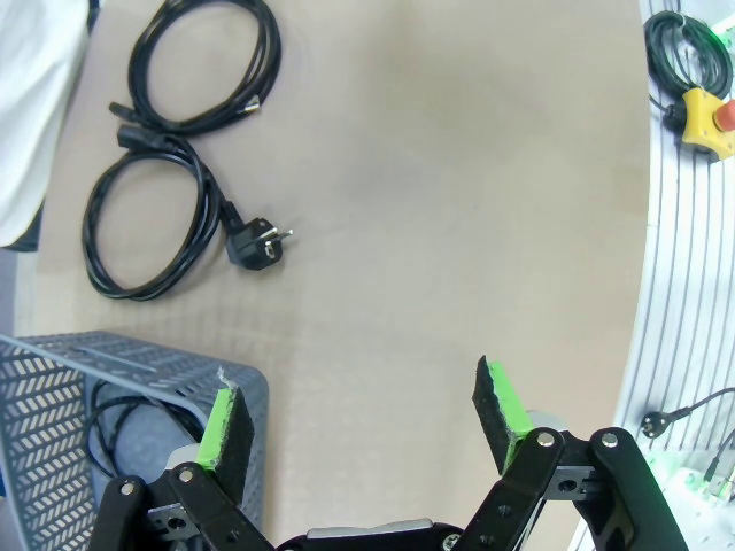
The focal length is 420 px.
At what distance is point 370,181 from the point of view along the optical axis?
0.323 metres

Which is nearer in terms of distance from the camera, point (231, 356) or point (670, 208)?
point (231, 356)

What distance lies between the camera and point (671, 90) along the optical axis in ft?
1.359

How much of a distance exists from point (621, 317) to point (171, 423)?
40.8cm

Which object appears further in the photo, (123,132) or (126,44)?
(126,44)

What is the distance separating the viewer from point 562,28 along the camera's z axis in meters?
0.306

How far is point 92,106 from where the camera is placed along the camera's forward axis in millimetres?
346

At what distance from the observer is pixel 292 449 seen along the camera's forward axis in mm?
332

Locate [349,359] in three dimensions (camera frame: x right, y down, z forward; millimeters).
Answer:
(-15, 62, 326)

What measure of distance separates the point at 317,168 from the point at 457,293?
149 mm

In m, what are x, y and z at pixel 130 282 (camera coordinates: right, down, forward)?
(-0.221, 0.001, 0.343)

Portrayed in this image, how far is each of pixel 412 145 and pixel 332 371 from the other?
0.192m

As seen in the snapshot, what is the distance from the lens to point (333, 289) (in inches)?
12.85

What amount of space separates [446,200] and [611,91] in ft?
0.630

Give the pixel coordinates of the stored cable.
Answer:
[100, 417]

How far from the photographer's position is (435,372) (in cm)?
32.1

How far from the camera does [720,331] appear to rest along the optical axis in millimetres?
425

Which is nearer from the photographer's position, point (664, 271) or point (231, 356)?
point (231, 356)

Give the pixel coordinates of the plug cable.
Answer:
[208,217]
